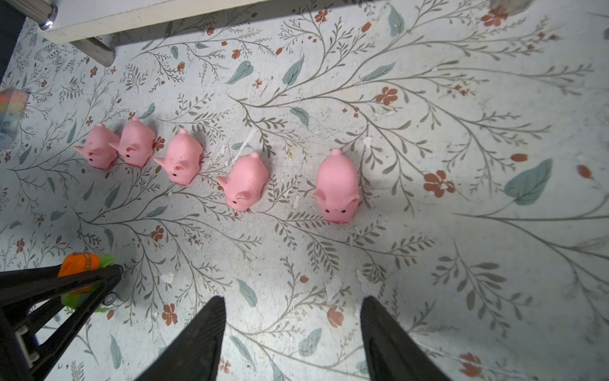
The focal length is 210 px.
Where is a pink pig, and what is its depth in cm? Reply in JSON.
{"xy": [248, 176], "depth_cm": 17.3}
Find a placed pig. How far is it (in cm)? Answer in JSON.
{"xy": [134, 147], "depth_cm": 22.6}
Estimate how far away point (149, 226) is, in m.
0.227
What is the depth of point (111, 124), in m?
0.281
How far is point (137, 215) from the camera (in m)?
0.235
